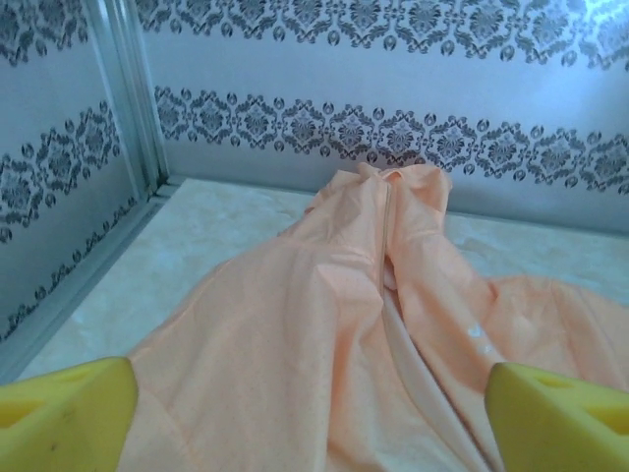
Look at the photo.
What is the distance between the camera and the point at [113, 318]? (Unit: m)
Depth: 0.334 m.
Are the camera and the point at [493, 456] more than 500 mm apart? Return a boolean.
False
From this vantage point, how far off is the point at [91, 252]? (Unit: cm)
It's roughly 45.3 cm from the lens.
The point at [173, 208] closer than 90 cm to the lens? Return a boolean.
True
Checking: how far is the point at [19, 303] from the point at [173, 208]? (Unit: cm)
Somewhere around 18.0 cm.
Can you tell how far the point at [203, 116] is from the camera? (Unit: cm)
That's 49.3 cm.
